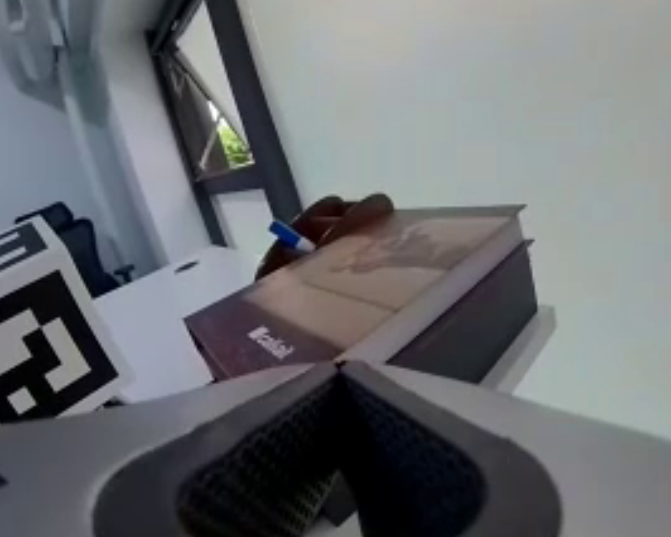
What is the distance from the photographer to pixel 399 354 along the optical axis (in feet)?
0.736

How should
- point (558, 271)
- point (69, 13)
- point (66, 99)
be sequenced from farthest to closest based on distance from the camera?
point (66, 99) → point (69, 13) → point (558, 271)

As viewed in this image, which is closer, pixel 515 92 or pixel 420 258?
pixel 420 258

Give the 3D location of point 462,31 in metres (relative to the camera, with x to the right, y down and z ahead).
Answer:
(0.237, -0.423, 0.585)

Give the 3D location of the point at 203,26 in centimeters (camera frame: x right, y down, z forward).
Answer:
(-59.7, -103.5, 139.9)

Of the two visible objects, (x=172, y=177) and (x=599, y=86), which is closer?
(x=599, y=86)

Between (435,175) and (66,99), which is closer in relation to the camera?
(435,175)

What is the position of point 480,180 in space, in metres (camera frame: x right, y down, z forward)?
(0.294, -0.170, 0.726)

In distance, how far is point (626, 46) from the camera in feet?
1.325

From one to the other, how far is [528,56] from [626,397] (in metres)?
0.697

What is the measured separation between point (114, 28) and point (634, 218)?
209.4cm

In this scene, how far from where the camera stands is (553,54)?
0.491m

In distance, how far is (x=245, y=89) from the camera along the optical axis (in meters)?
1.098

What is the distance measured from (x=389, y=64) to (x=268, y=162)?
1.832 ft

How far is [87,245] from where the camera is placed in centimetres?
202.3

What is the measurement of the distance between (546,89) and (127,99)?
1907 millimetres

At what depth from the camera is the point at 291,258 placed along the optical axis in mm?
439

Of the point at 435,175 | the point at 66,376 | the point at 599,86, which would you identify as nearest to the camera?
the point at 66,376

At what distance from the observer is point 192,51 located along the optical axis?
164.0 centimetres

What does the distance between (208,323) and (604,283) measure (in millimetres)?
668

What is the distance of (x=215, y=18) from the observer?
1.032m

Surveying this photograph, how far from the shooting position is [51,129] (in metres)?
2.255

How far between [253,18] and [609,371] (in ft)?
4.406
